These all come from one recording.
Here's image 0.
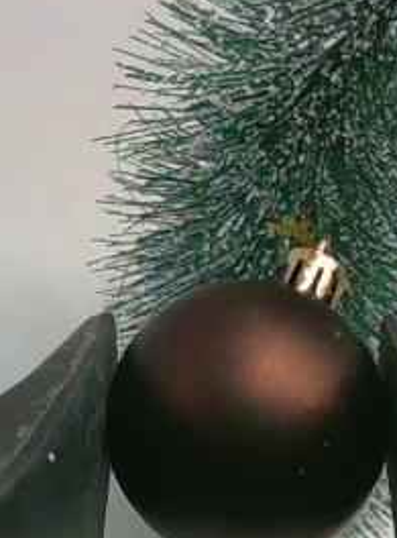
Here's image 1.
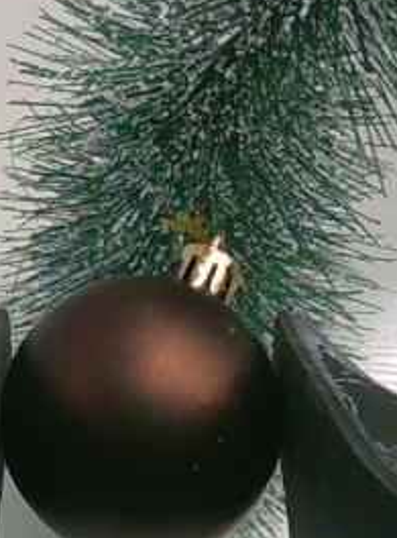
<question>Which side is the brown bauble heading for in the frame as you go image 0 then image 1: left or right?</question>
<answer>left</answer>
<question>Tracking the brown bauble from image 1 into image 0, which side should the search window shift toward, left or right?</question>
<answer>right</answer>
